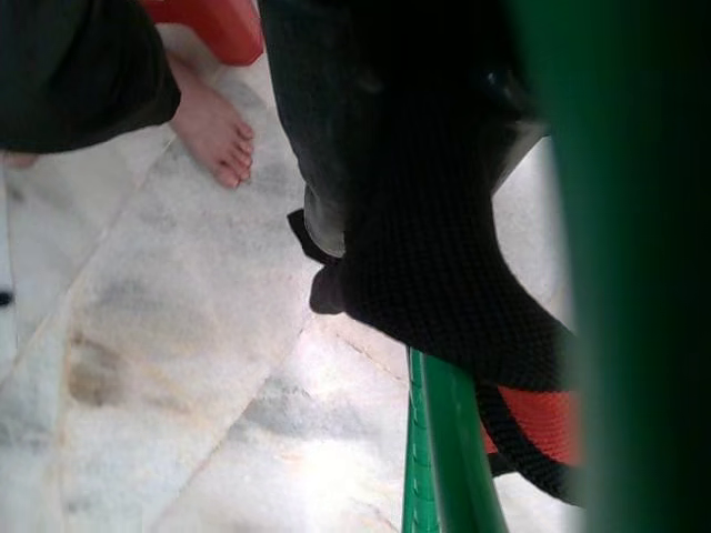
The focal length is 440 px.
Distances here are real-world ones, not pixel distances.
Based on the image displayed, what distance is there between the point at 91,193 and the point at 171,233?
0.463ft

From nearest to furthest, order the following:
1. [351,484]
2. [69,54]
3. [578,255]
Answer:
[578,255]
[69,54]
[351,484]

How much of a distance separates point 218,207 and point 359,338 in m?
0.287

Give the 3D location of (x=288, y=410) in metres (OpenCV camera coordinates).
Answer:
(-0.101, 0.210, 0.659)

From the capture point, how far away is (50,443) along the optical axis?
68.4cm

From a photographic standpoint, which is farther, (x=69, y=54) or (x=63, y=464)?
(x=63, y=464)

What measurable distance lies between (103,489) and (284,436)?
0.305 metres

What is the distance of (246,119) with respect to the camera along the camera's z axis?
64.2 cm

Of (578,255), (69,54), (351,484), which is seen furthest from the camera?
(351,484)

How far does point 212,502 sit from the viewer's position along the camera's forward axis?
26.32 inches

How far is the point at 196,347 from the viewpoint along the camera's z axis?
666mm

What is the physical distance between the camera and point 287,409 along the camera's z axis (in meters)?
0.659

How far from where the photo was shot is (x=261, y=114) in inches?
25.32

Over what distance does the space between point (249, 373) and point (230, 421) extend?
80mm

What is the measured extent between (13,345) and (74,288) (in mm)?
139

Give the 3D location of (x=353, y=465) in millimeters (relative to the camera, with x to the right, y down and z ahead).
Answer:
(-2, 293, 656)

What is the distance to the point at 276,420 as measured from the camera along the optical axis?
2.166 ft

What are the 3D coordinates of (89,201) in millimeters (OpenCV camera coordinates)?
(-408, -107, 668)

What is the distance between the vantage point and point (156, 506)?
67.5cm

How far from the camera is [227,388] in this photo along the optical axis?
0.664m

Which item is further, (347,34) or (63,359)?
(63,359)

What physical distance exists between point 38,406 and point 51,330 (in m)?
0.125

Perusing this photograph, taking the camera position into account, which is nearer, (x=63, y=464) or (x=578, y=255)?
(x=578, y=255)
